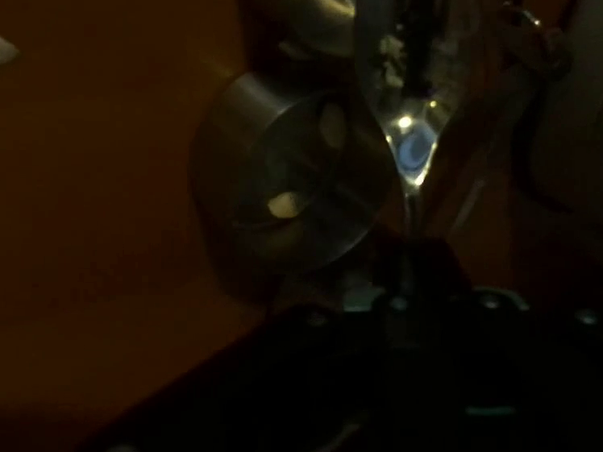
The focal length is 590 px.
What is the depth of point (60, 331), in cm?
21.2
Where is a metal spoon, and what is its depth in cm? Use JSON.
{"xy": [419, 3], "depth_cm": 15.7}
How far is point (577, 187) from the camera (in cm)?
29.1
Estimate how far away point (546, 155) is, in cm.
29.9
